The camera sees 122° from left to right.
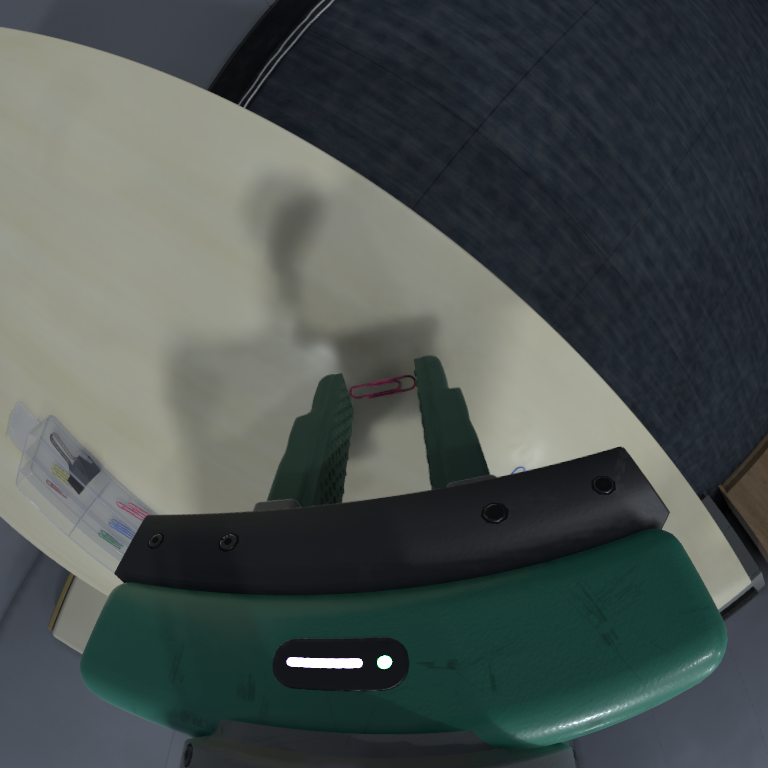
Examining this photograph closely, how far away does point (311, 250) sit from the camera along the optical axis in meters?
0.147

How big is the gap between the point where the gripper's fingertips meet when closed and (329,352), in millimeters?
35

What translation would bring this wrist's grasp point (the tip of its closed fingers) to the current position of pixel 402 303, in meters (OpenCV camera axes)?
(0.009, -0.037, 0.006)

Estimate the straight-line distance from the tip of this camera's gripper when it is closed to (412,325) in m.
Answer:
0.033

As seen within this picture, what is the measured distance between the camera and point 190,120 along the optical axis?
0.114 m

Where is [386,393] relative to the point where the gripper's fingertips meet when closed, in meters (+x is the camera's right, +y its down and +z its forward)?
(0.002, 0.003, 0.001)

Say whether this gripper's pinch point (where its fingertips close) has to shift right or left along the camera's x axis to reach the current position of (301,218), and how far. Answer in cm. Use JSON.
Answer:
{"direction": "left", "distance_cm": 3.5}

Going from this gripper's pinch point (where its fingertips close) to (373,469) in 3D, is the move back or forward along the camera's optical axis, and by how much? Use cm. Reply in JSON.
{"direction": "forward", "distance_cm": 5.3}

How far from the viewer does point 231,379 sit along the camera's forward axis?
0.583 ft

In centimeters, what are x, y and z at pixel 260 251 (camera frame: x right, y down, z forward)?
(-5.5, -5.9, 14.6)

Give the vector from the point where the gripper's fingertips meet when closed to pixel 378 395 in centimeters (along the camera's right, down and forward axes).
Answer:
(-0.2, 0.4, 0.1)

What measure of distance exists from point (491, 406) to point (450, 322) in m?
0.053

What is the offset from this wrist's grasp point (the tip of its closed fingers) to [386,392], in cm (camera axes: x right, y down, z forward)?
(0.2, 0.3, 0.0)

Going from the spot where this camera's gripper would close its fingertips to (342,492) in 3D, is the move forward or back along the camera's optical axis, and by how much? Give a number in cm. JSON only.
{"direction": "back", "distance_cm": 4.1}

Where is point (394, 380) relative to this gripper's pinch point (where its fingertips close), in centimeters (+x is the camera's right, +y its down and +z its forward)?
(0.5, -0.2, -0.2)

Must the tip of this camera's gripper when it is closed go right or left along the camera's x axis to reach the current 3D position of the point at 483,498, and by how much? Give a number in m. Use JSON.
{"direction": "right", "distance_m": 0.018}

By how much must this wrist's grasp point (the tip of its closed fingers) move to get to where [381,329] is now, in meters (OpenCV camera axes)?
(-0.001, -0.026, 0.012)

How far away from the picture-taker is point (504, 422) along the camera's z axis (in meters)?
0.190
